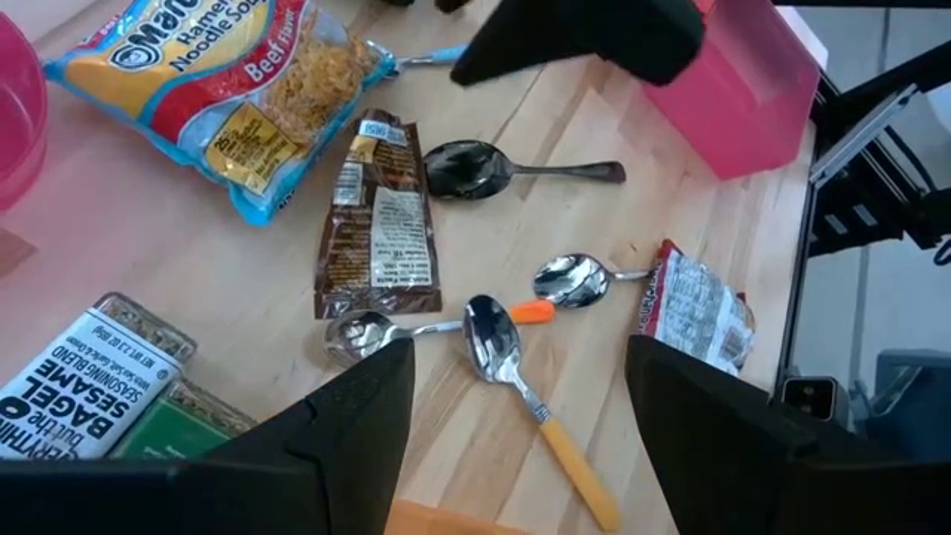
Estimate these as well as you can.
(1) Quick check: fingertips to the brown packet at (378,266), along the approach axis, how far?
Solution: 182 mm
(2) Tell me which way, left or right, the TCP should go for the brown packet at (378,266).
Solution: left
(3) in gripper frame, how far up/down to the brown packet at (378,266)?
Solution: 42 mm down
